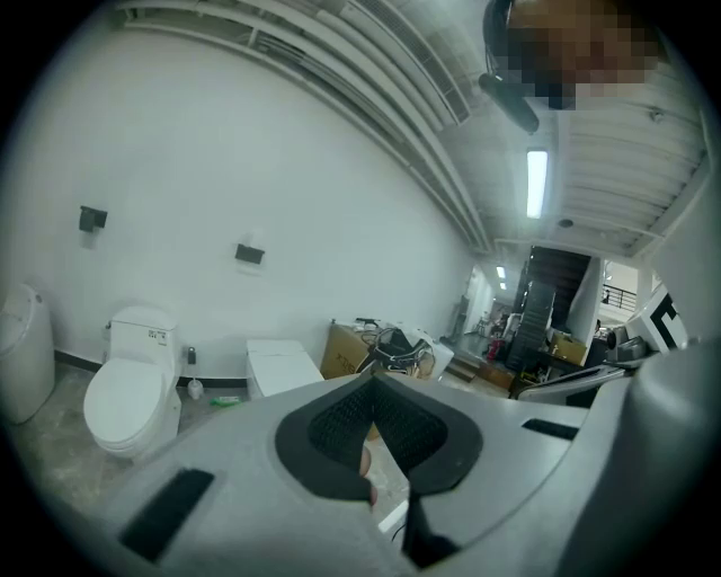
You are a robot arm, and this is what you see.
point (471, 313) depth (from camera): 4.2 metres
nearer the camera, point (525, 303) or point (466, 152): Point (466, 152)
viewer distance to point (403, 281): 2.2 metres
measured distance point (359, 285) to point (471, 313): 3.9 metres
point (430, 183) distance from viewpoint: 1.9 metres
